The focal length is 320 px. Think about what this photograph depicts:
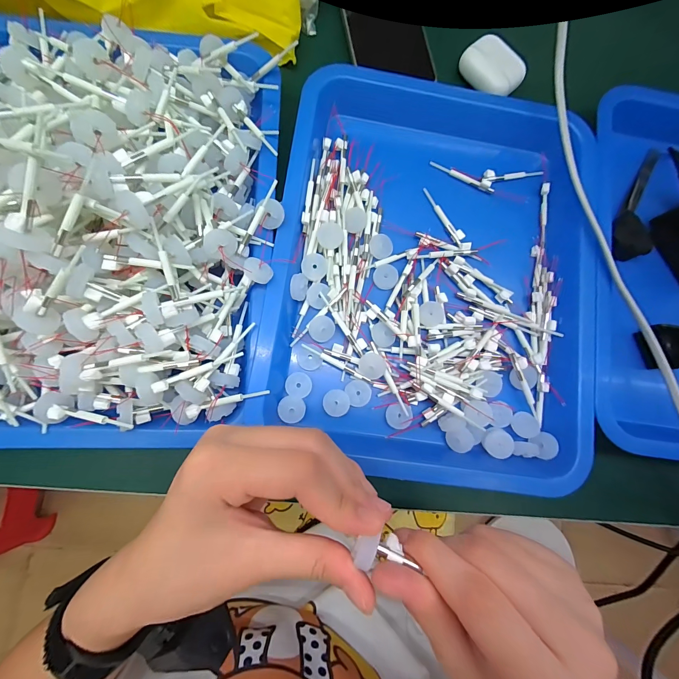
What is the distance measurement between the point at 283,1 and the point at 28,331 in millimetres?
331

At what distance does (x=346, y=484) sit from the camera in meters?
0.145

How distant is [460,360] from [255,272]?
0.572ft

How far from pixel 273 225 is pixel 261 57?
0.488ft

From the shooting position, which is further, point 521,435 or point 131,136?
point 521,435

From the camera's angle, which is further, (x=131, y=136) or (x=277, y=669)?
(x=277, y=669)

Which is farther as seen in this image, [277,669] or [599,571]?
[599,571]

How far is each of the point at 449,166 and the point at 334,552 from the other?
12.48 inches

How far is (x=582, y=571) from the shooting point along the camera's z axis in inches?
37.70

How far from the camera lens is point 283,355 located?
259 millimetres

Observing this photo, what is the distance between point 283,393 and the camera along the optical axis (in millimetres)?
254

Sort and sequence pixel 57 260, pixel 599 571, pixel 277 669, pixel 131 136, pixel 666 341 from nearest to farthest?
pixel 57 260, pixel 131 136, pixel 277 669, pixel 666 341, pixel 599 571

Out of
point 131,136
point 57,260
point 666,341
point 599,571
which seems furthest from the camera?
point 599,571

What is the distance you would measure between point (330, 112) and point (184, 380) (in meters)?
0.262

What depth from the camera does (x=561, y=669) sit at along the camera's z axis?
11.3 centimetres

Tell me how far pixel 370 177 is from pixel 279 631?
1.327 ft

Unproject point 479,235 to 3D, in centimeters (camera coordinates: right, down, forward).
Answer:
(12.5, -9.2, 28.6)

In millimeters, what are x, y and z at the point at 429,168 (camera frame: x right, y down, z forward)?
(83, -158, 298)

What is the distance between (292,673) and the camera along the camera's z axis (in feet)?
0.806

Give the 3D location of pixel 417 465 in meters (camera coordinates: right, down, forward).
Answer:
(0.066, 0.107, 0.273)

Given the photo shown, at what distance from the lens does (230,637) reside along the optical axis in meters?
0.198

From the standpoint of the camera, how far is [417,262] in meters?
0.283

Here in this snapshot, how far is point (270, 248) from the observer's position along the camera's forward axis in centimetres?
24.7
